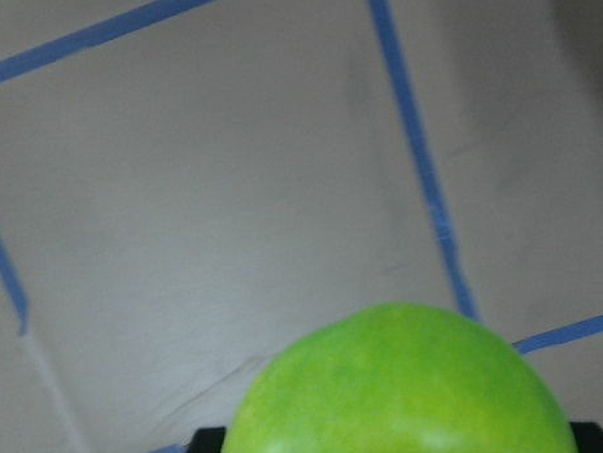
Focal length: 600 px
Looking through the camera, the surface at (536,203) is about 31 centimetres away.
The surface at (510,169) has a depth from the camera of 31 centimetres.
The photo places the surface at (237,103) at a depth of 32 centimetres.
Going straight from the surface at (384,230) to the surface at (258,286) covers 8 centimetres.
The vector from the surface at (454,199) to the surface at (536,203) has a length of 4 centimetres.
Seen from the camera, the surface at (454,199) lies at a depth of 32 centimetres.
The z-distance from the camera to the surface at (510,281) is 32 centimetres.
